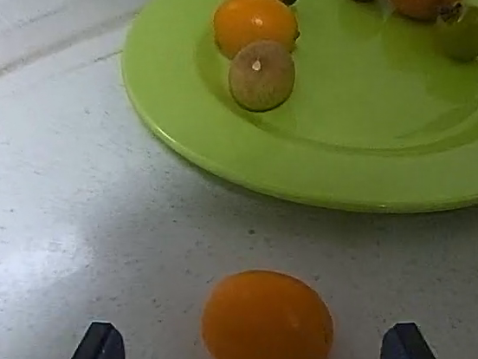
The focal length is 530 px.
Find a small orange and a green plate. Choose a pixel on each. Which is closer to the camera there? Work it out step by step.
Small orange: at (265, 326), depth ≈ 13.1 cm
Green plate: at (385, 122), depth ≈ 21.1 cm
Compare the depths: 13.1 < 21.1
Closer to the camera: small orange
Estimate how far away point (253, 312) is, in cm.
13.2
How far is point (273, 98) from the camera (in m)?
0.211
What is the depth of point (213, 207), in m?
0.194
